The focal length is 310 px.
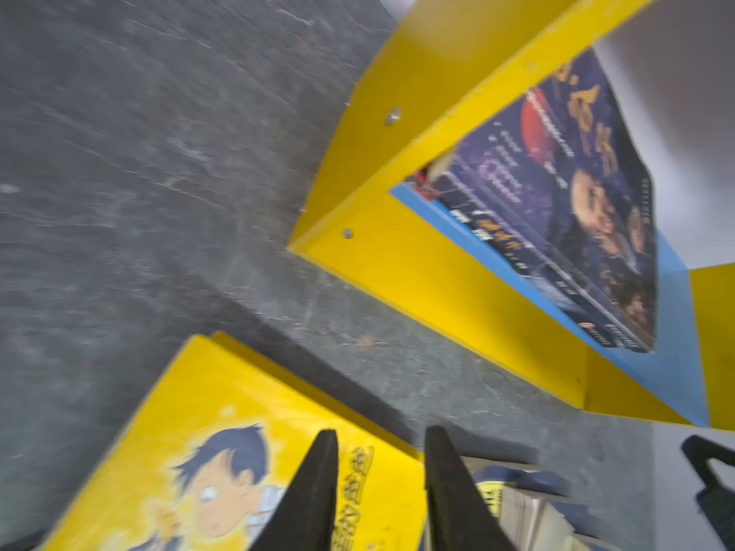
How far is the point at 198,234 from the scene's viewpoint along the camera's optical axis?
0.233 m

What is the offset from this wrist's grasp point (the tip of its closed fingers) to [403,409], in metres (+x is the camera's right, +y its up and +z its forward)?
(0.034, -0.072, 0.209)

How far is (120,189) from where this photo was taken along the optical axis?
0.697 ft

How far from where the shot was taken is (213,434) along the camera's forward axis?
0.582 feet

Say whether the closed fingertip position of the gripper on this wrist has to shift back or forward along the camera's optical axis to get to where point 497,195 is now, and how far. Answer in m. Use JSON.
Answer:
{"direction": "forward", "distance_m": 0.050}

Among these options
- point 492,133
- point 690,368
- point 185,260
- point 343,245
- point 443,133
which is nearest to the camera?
point 443,133

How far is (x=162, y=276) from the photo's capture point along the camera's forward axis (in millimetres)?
217

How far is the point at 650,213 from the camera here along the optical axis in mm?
245

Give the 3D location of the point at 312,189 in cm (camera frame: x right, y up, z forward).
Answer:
(-5.0, 7.5, 28.7)

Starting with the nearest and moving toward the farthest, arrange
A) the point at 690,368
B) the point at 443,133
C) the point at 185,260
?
1. the point at 443,133
2. the point at 185,260
3. the point at 690,368

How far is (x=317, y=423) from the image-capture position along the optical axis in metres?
0.208

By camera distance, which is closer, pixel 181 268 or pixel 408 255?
pixel 181 268

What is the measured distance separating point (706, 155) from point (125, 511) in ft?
2.289

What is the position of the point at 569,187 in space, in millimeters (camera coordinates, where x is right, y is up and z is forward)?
(120, 49, 180)

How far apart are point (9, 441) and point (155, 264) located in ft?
0.358

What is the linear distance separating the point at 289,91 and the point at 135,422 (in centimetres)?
27.4

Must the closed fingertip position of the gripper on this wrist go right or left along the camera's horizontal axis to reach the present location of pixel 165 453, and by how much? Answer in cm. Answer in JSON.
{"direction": "left", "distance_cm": 10.7}

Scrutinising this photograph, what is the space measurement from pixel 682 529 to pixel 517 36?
83.4 centimetres

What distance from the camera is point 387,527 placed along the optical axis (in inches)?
8.81

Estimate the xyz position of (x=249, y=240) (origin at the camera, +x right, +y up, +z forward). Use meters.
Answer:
(-0.095, 0.026, 0.252)

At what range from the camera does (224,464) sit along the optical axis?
0.587 ft

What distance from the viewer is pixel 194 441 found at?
17.2cm

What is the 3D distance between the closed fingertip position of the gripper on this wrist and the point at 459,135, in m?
0.110

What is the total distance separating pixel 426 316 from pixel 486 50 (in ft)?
0.803

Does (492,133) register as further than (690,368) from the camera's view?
No

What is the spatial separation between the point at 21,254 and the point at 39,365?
0.060 metres
